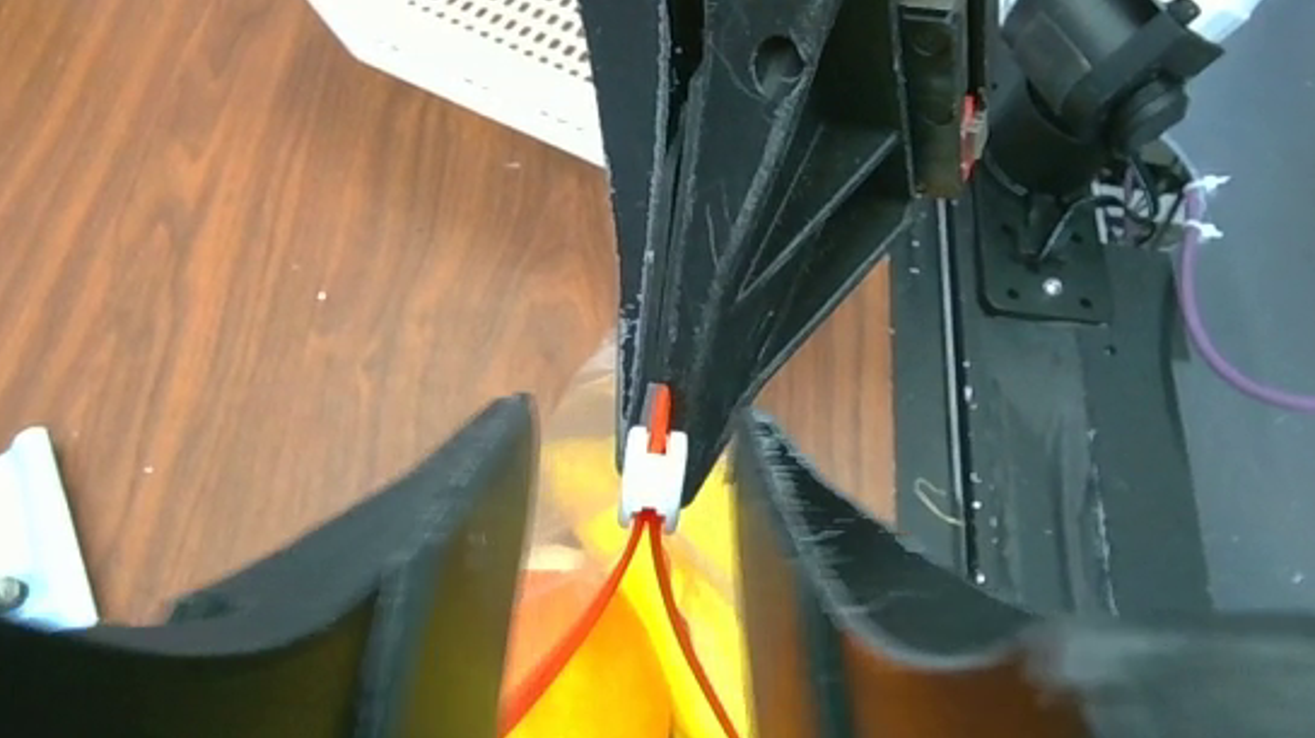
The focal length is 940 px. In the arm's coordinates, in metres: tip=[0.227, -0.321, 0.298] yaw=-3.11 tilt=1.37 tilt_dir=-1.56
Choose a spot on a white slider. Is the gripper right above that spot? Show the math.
White slider: at (655, 473)
Spot straight below the gripper: (626, 446)
Offset right in the picture ≈ 0.005 m
Offset up in the picture ≈ -0.005 m
Picture right, in the arm's axes = (cos(yaw), sin(yaw)) = (cos(-3.11), sin(-3.11)) = (-1.000, -0.032)
Picture up, in the arm's axes = (-sin(yaw), cos(yaw)) = (0.032, -1.000)
Move = offset right × picture right + offset up × picture up = 0.005 × (-1.000, -0.032) + (-0.005) × (0.032, -1.000) = (-0.005, 0.005) m
Target = tip + move = (0.227, -0.321) + (-0.005, 0.005) = (0.222, -0.316) m
Length of the move = √((-0.005)² + 0.005²) = 0.007 m
Lined up (within 0.02 m)? 0.007 < 0.02, so yes
